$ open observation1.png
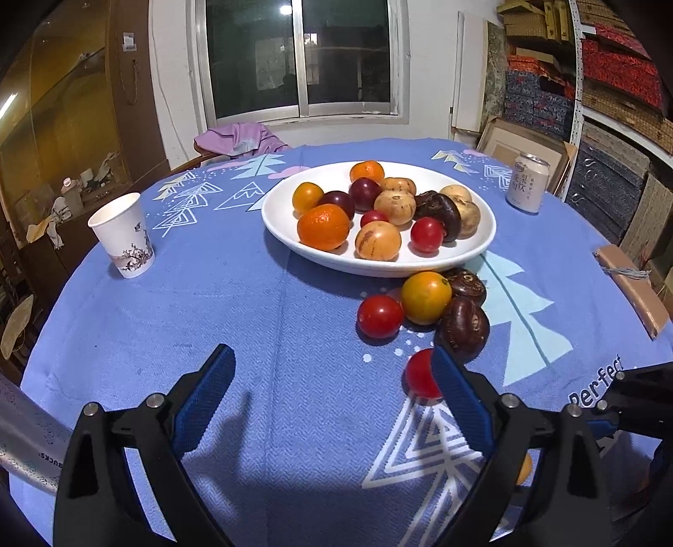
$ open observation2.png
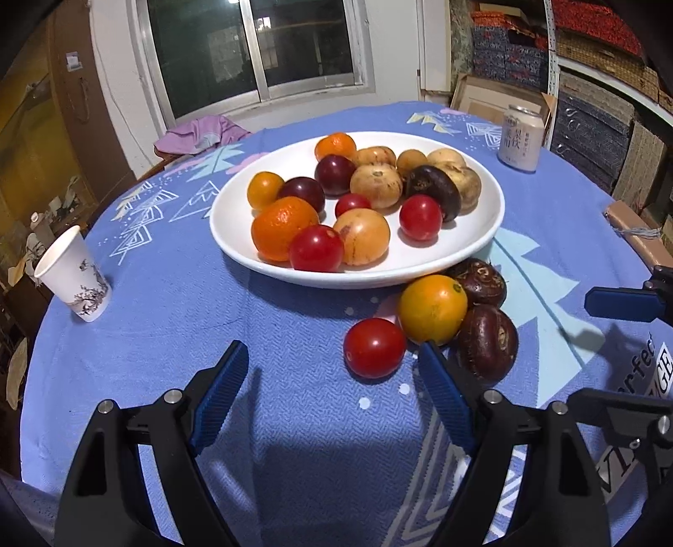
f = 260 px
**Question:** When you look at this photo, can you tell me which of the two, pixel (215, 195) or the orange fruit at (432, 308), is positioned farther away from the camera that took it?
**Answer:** pixel (215, 195)

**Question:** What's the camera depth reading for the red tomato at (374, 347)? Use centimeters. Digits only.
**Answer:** 11.4

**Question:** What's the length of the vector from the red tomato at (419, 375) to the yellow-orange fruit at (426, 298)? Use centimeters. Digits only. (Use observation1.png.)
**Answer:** 5.4

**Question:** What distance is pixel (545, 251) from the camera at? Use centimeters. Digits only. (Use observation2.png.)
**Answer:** 16.8

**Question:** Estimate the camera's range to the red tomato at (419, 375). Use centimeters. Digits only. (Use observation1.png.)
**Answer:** 13.1

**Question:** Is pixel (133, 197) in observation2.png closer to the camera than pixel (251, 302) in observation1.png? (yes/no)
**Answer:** No

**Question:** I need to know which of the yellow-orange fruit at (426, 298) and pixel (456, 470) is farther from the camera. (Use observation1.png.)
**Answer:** yellow-orange fruit at (426, 298)

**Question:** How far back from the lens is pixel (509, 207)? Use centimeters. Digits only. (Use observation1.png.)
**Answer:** 33.4

